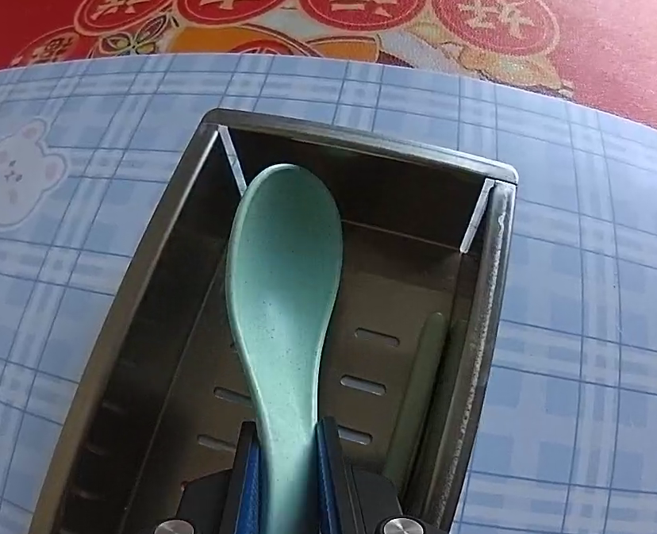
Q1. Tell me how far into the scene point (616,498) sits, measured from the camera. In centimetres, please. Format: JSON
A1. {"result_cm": 12.8}

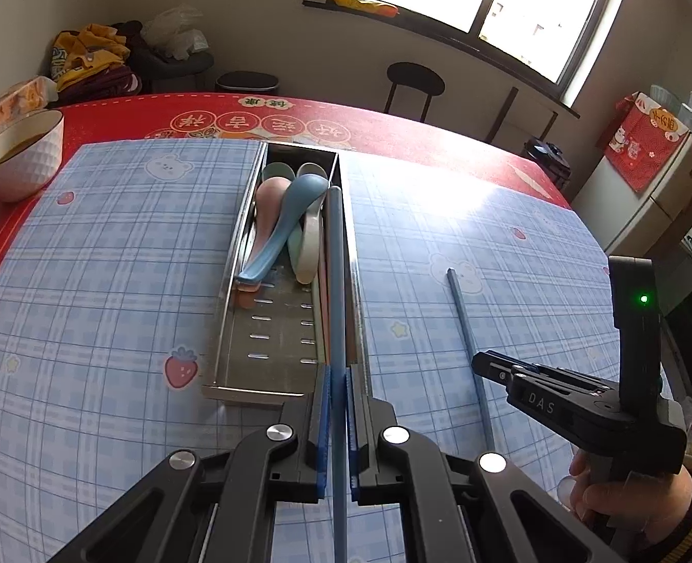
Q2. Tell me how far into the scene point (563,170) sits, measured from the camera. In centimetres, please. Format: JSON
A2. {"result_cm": 112.2}

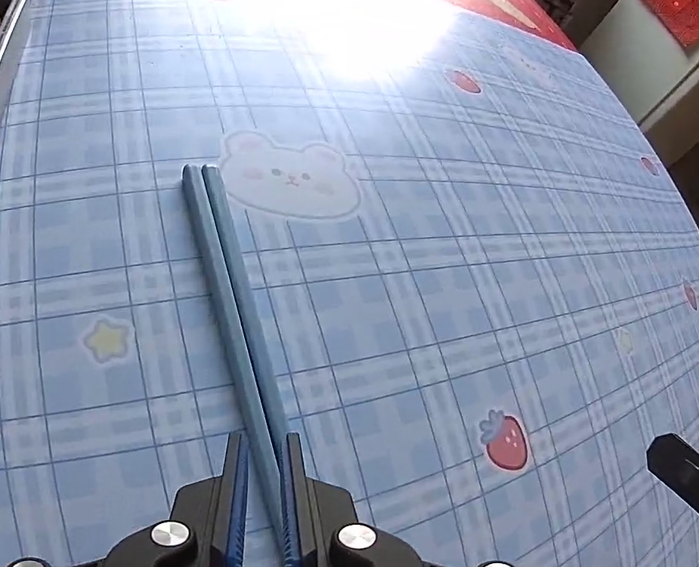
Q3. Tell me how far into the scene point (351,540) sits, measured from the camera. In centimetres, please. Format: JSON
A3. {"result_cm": 7.5}

